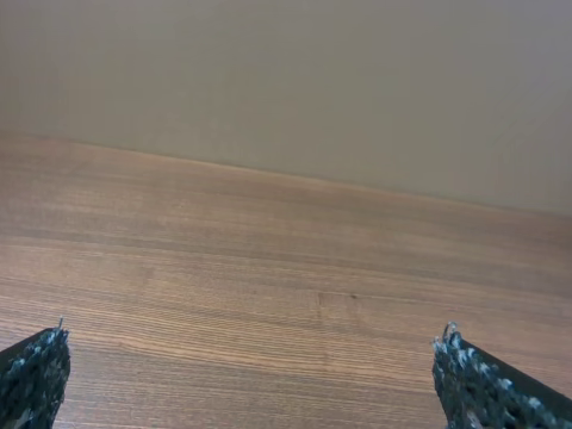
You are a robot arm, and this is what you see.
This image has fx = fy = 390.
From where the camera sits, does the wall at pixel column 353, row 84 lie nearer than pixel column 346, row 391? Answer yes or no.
No
